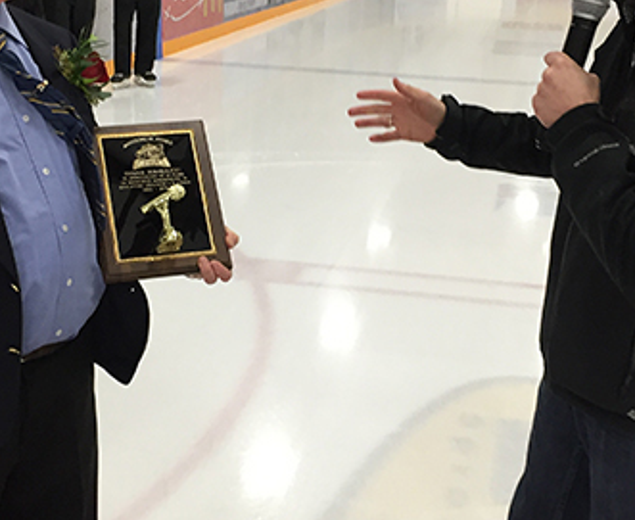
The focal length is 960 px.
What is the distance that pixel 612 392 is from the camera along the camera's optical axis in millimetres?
1319

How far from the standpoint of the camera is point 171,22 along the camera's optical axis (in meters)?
9.82

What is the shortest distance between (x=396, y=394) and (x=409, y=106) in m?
1.53

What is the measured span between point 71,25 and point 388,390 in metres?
5.37

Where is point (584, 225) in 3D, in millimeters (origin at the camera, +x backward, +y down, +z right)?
(-1193, -43, 330)

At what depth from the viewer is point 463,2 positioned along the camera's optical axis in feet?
54.5

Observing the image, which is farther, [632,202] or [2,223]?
[2,223]

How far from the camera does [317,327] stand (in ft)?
11.6

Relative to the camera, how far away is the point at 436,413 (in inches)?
116

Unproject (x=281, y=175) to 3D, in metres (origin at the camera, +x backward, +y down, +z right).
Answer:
(-5.48, -0.48, -0.21)

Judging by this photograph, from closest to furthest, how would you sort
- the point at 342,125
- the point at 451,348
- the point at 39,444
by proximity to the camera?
the point at 39,444, the point at 451,348, the point at 342,125

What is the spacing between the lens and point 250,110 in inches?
281

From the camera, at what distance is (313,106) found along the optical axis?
24.0ft

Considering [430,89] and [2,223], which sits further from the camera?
[430,89]

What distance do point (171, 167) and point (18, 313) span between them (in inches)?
14.1

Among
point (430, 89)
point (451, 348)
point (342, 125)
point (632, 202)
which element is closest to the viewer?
point (632, 202)

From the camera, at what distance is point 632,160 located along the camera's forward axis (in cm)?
124

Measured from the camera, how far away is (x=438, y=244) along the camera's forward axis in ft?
14.7

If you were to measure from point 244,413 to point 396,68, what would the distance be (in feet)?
22.7

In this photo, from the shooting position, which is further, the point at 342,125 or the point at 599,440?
the point at 342,125

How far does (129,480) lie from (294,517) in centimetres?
46

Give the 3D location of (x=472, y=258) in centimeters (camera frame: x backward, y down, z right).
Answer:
(-433, -1, 70)

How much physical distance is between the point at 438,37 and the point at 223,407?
946cm
